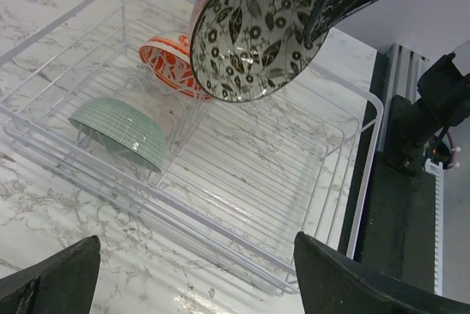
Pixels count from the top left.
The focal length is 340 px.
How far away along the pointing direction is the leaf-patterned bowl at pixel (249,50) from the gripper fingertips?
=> 21.6 cm.
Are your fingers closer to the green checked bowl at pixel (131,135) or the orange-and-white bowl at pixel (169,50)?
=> The green checked bowl.
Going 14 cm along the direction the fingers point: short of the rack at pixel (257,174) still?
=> Yes.
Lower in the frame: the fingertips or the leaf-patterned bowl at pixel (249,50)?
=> The fingertips.
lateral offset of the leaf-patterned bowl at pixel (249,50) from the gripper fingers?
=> Right by 4.6 cm.
